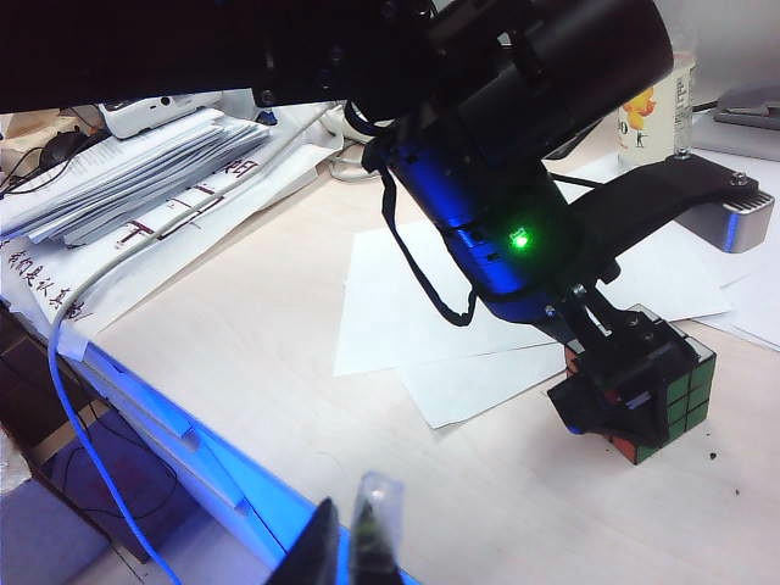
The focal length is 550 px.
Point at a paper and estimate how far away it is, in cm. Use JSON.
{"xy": [451, 390], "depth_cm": 40.4}
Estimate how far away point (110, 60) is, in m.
0.183
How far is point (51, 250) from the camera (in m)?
0.703
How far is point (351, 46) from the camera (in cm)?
19.0
